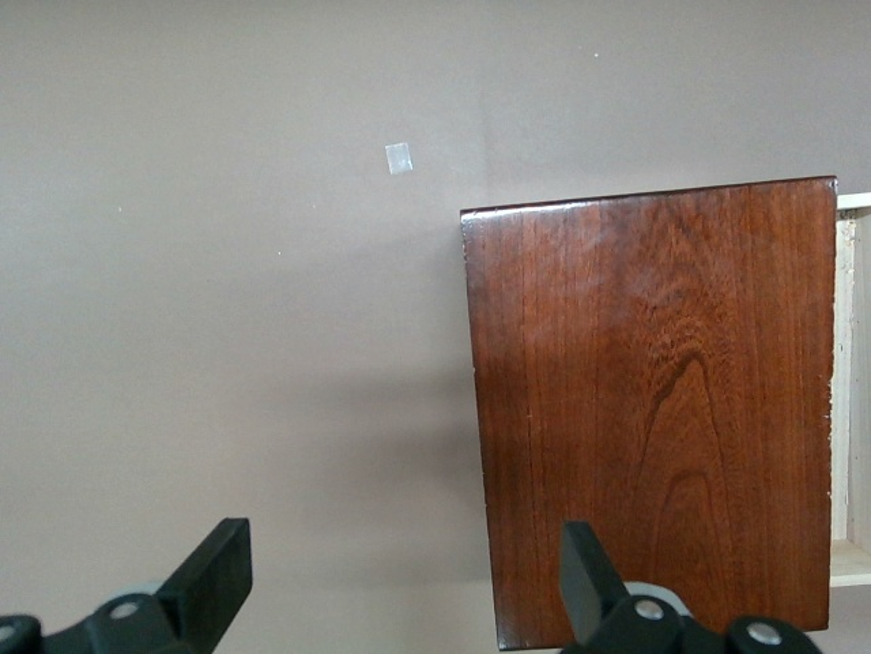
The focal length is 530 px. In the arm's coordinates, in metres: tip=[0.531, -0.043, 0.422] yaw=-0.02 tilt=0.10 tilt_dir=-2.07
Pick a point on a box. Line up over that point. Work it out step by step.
Box: at (653, 409)
Spot straight below the gripper: (448, 320)
Offset right in the picture ≈ 0.155 m
Offset up in the picture ≈ -0.034 m
Picture right, in the arm's axes = (cos(yaw), sin(yaw)) = (cos(-0.02), sin(-0.02)) = (1.000, -0.020)
Picture up, in the arm's axes = (-sin(yaw), cos(yaw)) = (0.020, 1.000)
Move = offset right × picture right + offset up × picture up = 0.155 × (1.000, -0.020) + (-0.034) × (0.020, 1.000) = (0.154, -0.037) m
New position = tip + move = (0.531, -0.043) + (0.154, -0.037) = (0.685, -0.080) m
Length of the move = √(0.154² + (-0.037)²) = 0.158 m
Lined up before moving (within 0.02 m)? 0.158 ≥ 0.02, so no
